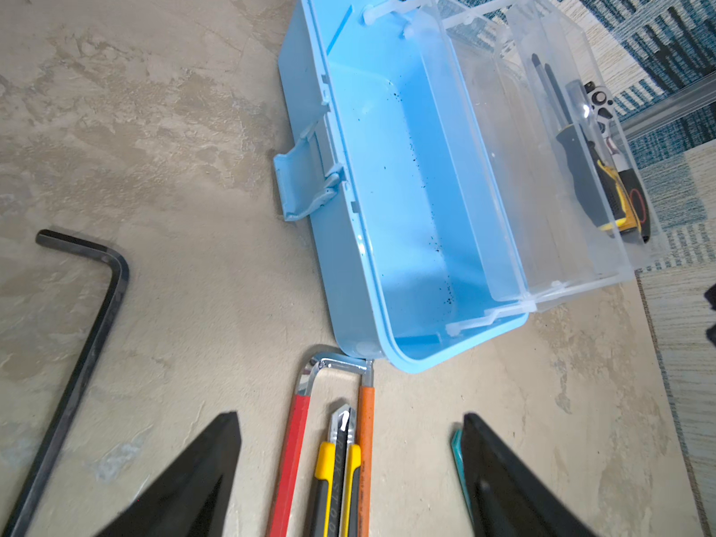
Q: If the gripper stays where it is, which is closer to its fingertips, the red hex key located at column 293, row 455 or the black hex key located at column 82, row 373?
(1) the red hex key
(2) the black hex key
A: 1
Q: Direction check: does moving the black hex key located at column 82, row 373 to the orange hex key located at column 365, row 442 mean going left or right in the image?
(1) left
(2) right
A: 2
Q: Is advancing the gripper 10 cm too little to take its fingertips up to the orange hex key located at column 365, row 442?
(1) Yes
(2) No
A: 2
